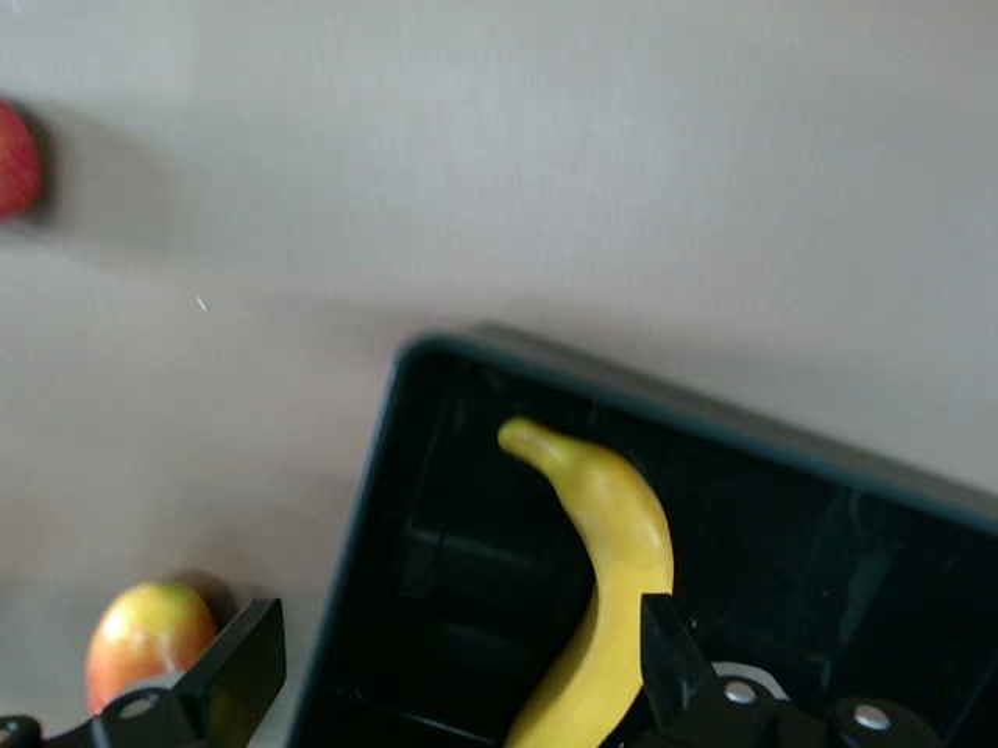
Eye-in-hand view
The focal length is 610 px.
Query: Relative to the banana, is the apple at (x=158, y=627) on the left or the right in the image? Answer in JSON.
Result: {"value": "left"}
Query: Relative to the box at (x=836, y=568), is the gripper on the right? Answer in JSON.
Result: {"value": false}
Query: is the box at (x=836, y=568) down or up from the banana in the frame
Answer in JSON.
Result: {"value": "up"}
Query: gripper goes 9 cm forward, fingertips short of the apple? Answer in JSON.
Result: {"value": true}
